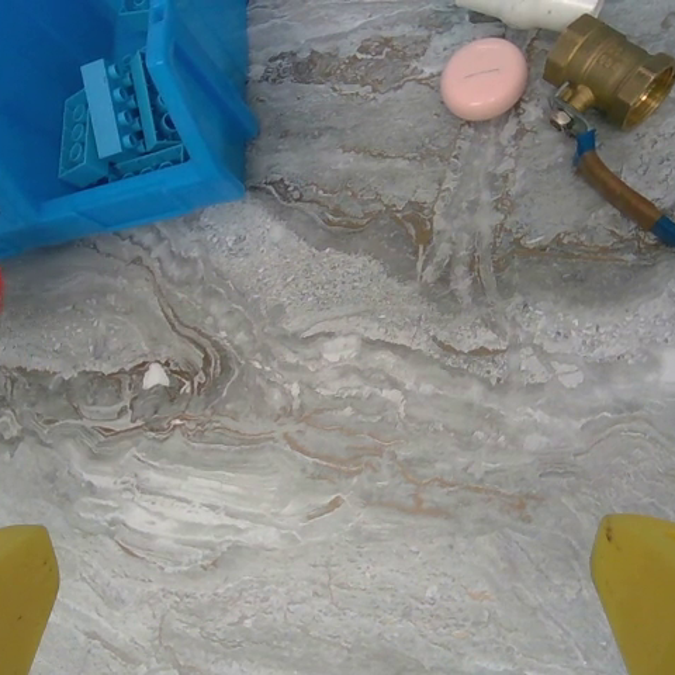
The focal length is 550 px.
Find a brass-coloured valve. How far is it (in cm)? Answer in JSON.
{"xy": [602, 71], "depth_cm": 27.6}
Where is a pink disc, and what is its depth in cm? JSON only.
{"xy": [487, 76], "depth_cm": 31.3}
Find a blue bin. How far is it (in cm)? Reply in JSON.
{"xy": [11, 76], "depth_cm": 35.9}
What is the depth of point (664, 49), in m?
0.30
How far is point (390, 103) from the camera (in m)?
0.36
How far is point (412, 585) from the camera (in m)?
0.28
